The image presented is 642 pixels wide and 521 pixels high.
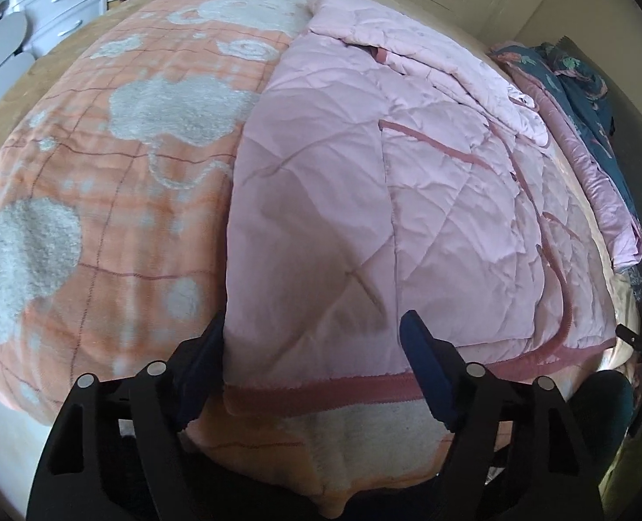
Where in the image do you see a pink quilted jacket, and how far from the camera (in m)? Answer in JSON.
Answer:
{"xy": [381, 215], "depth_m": 0.150}

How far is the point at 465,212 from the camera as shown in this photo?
17.0 cm

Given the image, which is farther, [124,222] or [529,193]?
[529,193]

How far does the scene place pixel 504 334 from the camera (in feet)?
0.50

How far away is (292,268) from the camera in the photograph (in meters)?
0.12

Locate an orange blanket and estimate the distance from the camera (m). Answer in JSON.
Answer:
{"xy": [97, 188], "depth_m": 0.122}

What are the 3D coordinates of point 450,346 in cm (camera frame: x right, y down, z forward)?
(4.7, 3.2, 8.6)

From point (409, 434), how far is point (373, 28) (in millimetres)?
409

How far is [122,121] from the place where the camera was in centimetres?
14.6

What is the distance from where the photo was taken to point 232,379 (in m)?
0.09

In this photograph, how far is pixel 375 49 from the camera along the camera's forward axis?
25.5 cm

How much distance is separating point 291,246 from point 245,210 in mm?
28

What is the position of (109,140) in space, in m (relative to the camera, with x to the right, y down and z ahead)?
(-0.154, -0.086, 0.137)

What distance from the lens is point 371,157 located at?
16.3 centimetres

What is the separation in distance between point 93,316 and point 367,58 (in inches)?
13.39

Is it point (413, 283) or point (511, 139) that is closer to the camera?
point (413, 283)

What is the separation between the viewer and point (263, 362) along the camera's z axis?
0.316 ft

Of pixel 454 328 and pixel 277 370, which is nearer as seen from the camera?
pixel 277 370
